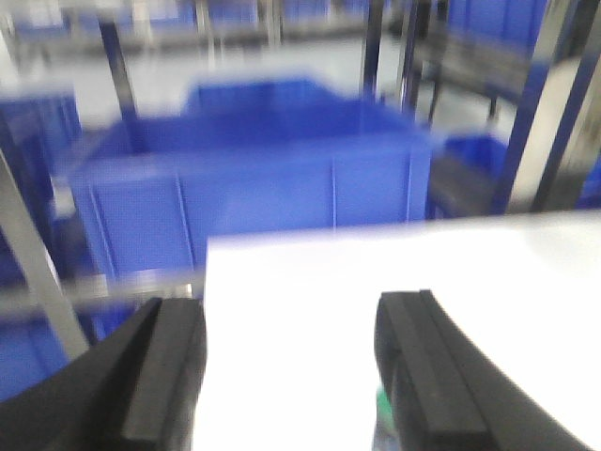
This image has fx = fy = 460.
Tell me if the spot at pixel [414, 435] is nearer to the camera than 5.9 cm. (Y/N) N
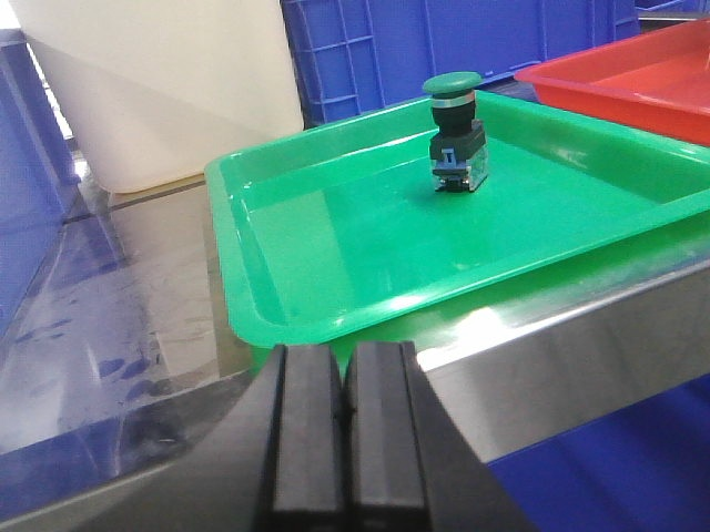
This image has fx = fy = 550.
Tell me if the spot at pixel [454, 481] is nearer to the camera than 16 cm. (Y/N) Y
